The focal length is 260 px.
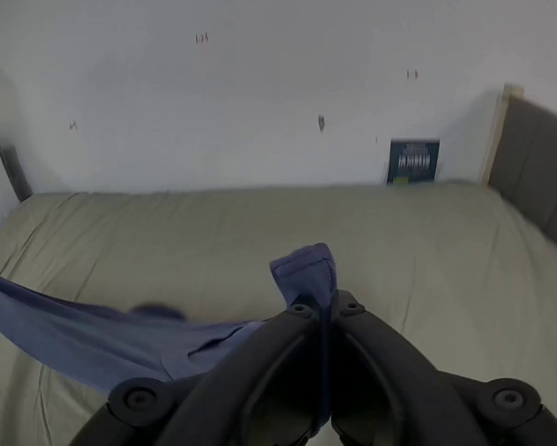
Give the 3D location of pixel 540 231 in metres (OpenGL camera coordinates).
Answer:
(0.632, -0.051, -0.421)

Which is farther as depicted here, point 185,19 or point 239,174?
point 239,174

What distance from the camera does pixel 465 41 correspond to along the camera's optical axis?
49.3 cm

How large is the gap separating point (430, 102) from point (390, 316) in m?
0.635

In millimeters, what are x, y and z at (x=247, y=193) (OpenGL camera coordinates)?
(-95, 88, -791)

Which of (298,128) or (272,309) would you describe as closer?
(272,309)

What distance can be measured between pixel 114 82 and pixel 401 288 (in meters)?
1.017

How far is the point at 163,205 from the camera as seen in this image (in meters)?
0.780

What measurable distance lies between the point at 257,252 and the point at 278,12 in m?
0.617

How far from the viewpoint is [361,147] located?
0.760m

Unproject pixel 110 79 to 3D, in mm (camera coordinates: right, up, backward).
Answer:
(-601, 449, -693)

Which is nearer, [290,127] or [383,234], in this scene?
[383,234]

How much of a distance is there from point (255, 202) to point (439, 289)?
0.521 m

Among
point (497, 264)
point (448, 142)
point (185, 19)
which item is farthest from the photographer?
point (448, 142)

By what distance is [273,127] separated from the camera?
0.752 meters

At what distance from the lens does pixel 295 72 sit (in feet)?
2.113

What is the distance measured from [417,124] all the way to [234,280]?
26.94 inches

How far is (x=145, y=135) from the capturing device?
809 mm

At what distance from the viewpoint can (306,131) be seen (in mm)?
749

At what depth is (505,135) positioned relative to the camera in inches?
21.34

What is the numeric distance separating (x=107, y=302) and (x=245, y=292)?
1.029 feet

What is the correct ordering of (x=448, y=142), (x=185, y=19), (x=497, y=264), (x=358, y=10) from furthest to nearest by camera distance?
(x=448, y=142)
(x=185, y=19)
(x=358, y=10)
(x=497, y=264)

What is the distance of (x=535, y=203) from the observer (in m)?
0.442
